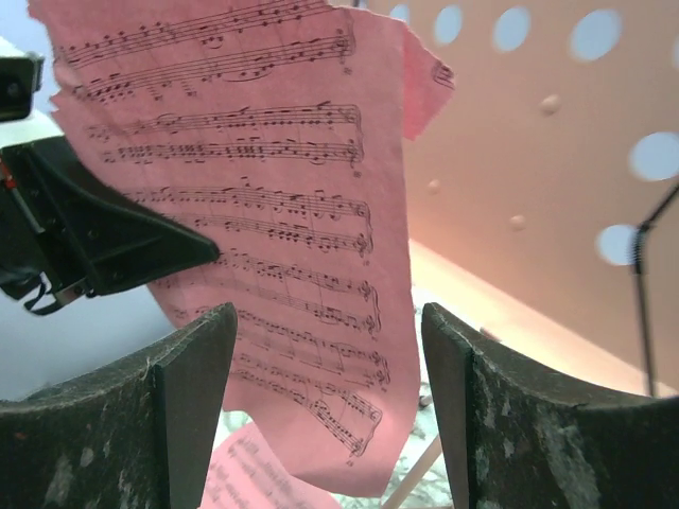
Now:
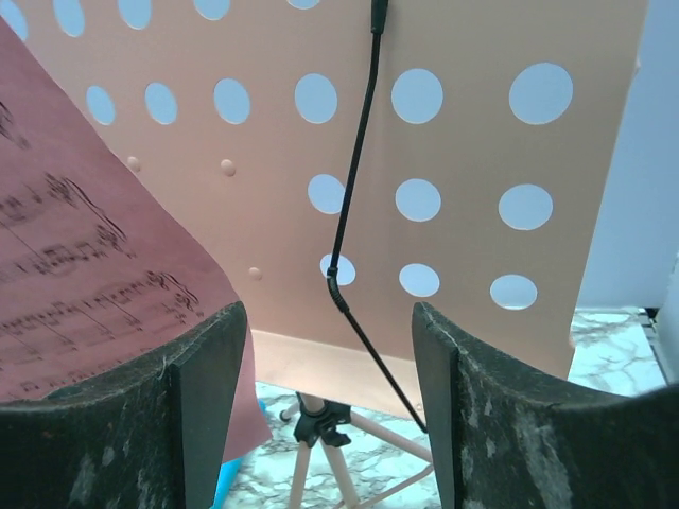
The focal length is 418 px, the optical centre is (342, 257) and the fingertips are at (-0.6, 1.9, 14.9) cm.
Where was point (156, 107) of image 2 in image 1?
[504, 32]
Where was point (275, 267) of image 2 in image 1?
[549, 220]
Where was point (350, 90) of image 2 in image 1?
out of view
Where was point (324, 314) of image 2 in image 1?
[592, 282]
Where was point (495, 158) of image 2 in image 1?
out of view
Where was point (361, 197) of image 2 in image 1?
out of view
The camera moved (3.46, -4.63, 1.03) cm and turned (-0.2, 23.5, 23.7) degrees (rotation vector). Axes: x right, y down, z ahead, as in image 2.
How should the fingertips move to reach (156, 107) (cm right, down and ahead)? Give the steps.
In image 1: (504, 32)
Lens distortion: small
With the camera's turn undone = (504, 32) rotated by (0.2, -23.5, -23.7) degrees = (230, 25)
Disparity in y = 25 - 107 = -82 px
Pixels from centre = 25 - 257 = -232 px
Depth = (focal length * move down - pixels from centre * move ahead) / disparity = (418 * (-4.63) - (-232) * 1.03) / (-82) = (-1935.34 - (-238.96)) / (-82) = -1696.38 / (-82) = 20.7 cm
Right of the camera = (x - centre x) * depth / focal length = (156 - 342) * 20.7 / 418 = -9.2 cm
Down from the camera = (y - centre y) * depth / focal length = (107 - 257) * 20.7 / 418 = -7.4 cm
From the fingertips = (right, down, depth) - fingertips = (-9.2, -7.4, 20.7) - (-0.6, 1.9, 14.9) = (-8.6, -9.3, 5.8) cm
Between the fingers? no
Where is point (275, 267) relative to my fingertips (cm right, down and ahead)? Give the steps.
In image 1: (549, 220)
Lens distortion: small
With the camera's turn undone = (549, 220) rotated by (0.2, -23.5, -23.7) degrees = (339, 183)
Disparity in y = 183 - 267 = -84 px
Pixels from centre = 183 - 257 = -74 px
Depth = (focal length * move down - pixels from centre * move ahead) / disparity = (418 * (-4.63) - (-74) * 1.03) / (-84) = (-1935.34 - (-76.22)) / (-84) = -1859.12 / (-84) = 22.1 cm
Right of the camera = (x - centre x) * depth / focal length = (275 - 342) * 22.1 / 418 = -3.5 cm
Down from the camera = (y - centre y) * depth / focal length = (267 - 257) * 22.1 / 418 = 0.5 cm
From the fingertips = (right, down, depth) - fingertips = (-3.5, 0.5, 22.1) - (-0.6, 1.9, 14.9) = (-2.9, -1.4, 7.2) cm
Between the fingers? no
